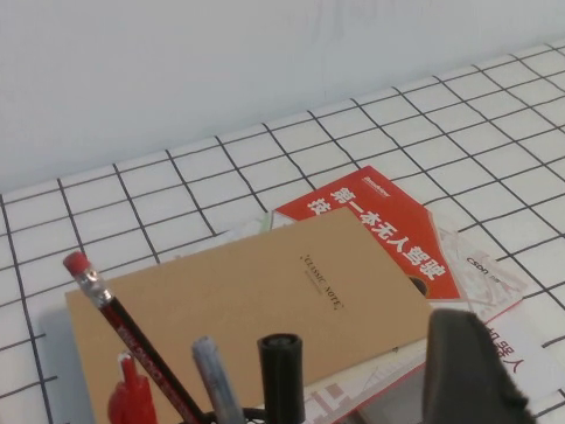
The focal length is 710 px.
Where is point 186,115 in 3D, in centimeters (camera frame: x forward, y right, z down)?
(61.1, -8.3, -8.3)

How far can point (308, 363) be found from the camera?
0.407 meters

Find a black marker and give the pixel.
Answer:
[281, 372]

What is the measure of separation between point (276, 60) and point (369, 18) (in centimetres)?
9.1

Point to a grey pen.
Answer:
[215,380]

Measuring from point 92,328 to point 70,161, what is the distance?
0.678 feet

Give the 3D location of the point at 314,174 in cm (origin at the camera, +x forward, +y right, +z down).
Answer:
(58.7, 2.7, -3.1)

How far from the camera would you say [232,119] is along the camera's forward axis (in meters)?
0.633

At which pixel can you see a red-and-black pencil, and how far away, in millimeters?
(133,345), 243 millimeters

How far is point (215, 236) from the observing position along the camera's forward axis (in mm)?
533

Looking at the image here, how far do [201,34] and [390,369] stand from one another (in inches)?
12.23

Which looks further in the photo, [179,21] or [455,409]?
[179,21]

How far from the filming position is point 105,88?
1.855 ft

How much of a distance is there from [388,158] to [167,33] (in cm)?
20.7

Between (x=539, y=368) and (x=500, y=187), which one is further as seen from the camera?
(x=500, y=187)

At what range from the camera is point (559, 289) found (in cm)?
47.2

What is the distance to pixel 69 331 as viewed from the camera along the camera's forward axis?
466 mm

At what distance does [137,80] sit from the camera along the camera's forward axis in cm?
57.1

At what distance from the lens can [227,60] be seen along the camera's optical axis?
59.1 cm

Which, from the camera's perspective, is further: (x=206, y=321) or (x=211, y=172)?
(x=211, y=172)
